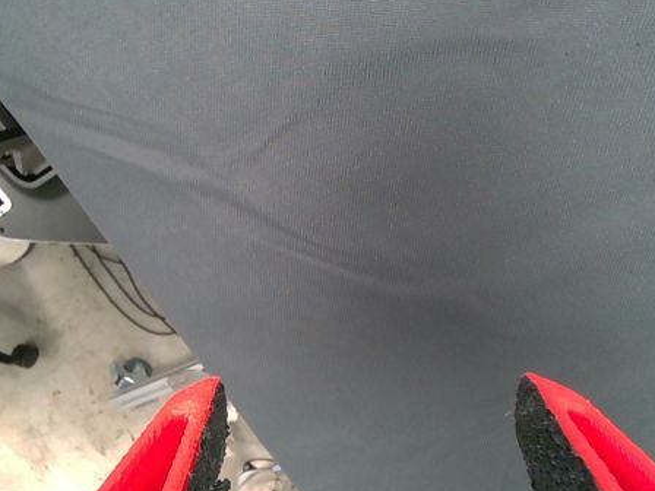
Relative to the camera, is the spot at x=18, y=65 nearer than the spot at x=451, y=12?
No
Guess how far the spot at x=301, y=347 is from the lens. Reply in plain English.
It's roughly 25.1 centimeters from the lens.
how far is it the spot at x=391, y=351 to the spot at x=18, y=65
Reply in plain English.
About 18.8 centimeters, straight-line.
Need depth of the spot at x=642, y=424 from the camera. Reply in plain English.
About 24.2 centimeters.
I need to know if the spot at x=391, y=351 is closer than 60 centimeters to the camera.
Yes
